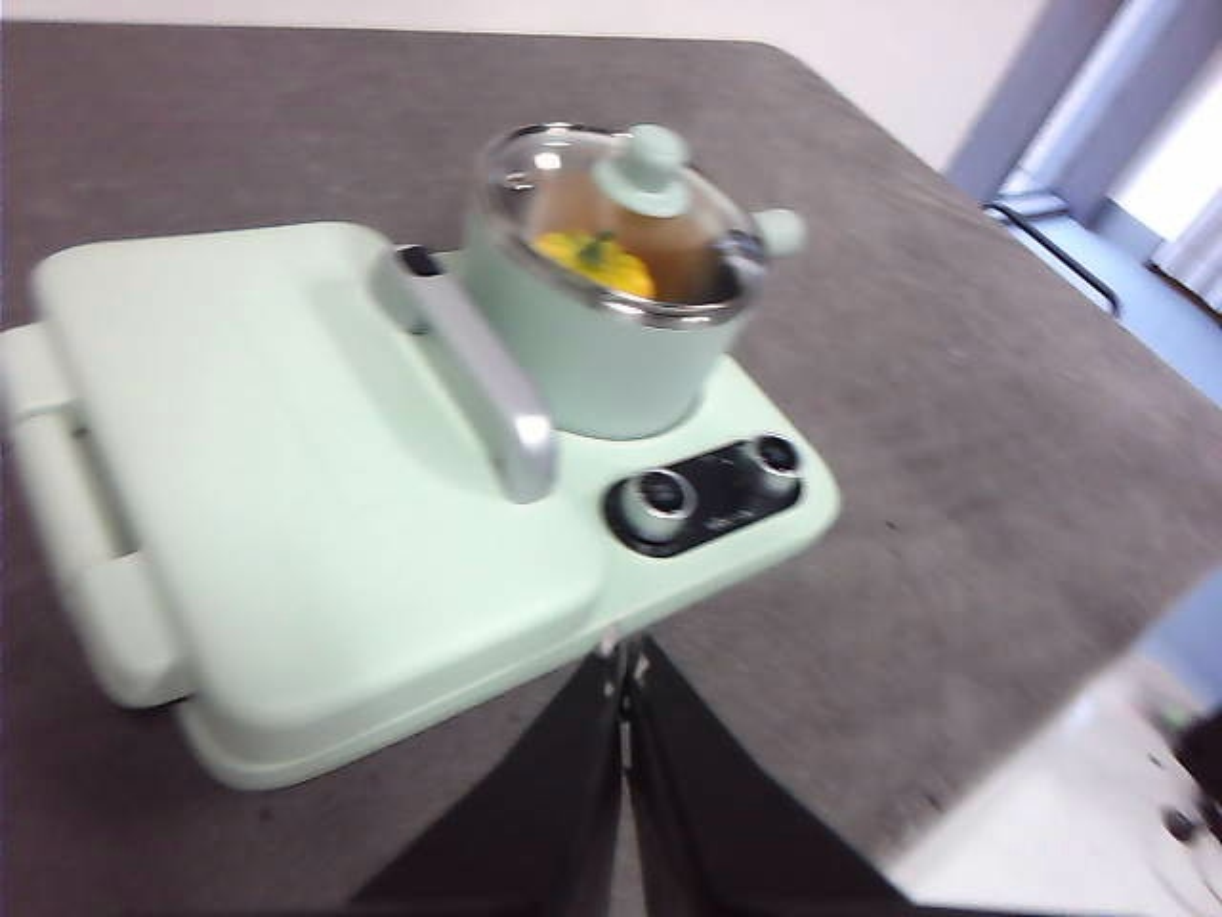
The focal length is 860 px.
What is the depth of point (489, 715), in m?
0.400
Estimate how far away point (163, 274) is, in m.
0.394
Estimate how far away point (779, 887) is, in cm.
6.8
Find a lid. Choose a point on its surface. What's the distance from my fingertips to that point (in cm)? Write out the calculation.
Where the fingertips would meet: pixel (632, 667), depth ≈ 12.3 cm
Lid: pixel (608, 211), depth ≈ 44.1 cm
Forward = object depth − fingertip depth = 44.1 − 12.3 = 31.8 cm
Right of the fingertips ≈ -1.0 cm
Down from the fingertips ≈ -15.6 cm
Distance = √(forward² + right² + down²) = √(31.8² + (-1.0)² + (-15.6)²) = 35.4 cm
